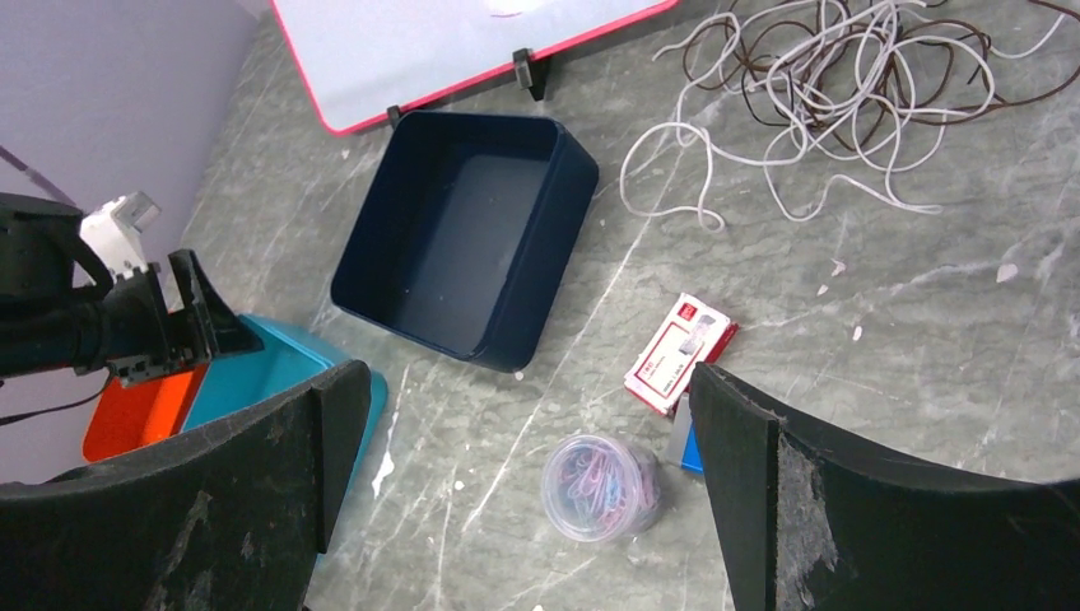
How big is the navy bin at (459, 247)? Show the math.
Real span ≈ 20.2 cm
Edge pixels: (423, 344), (508, 116)
Span in the image = √((508 − 423)² + (344 − 116)²) = 243 px
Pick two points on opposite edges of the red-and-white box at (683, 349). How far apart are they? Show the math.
Real span ≈ 7.1 cm
Edge pixels: (646, 403), (712, 308)
Span in the image = √((712 − 646)² + (403 − 308)²) = 116 px
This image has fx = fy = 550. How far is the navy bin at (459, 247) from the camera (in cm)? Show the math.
Distance from the camera = focal length × real span ÷ span in the image = 550 × 20.2 ÷ 243 = 45.7 cm
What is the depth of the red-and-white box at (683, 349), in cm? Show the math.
Distance from the camera = focal length × real span ÷ span in the image = 550 × 7.1 ÷ 116 = 33.7 cm
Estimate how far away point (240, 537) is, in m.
0.086
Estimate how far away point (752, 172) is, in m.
0.367
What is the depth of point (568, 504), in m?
0.314
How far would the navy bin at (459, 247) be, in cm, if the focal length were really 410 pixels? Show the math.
Distance from the camera = focal length × real span ÷ span in the image = 410 × 20.2 ÷ 243 = 34.1 cm
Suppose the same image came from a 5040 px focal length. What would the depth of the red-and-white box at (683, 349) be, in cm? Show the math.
Distance from the camera = focal length × real span ÷ span in the image = 5040 × 7.1 ÷ 116 = 308.5 cm
